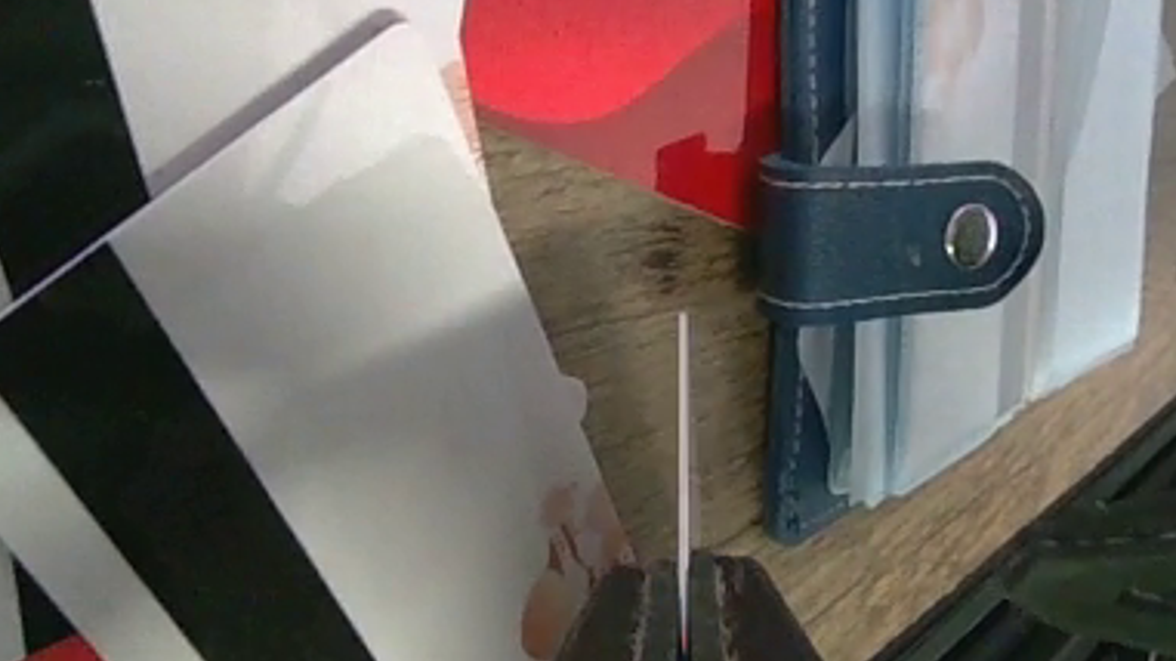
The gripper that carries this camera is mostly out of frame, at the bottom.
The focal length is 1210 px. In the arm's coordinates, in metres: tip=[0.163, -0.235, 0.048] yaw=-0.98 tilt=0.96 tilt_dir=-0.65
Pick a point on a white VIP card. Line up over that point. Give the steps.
White VIP card: pixel (276, 443)
Going straight down, the gripper lands at: (353, 506)
Gap right in the image ≈ -0.009 m
Gap up in the image ≈ 0.010 m
Image right, in the arm's axes = (cos(yaw), sin(yaw)) = (cos(-0.98), sin(-0.98)) = (0.557, -0.830)
Image up, in the arm's axes = (-sin(yaw), cos(yaw)) = (0.830, 0.557)
Move = gap right * image right + gap up * image up = -0.009 * (0.557, -0.830) + 0.010 * (0.830, 0.557) = (0.003, 0.013) m
New position = tip + move = (0.163, -0.235) + (0.003, 0.013) = (0.166, -0.222) m
Distance to move = sqrt(0.003^2 + 0.013^2) = 0.013 m
Lined up already (within 0.02 m)? 0.013 < 0.02, so yes
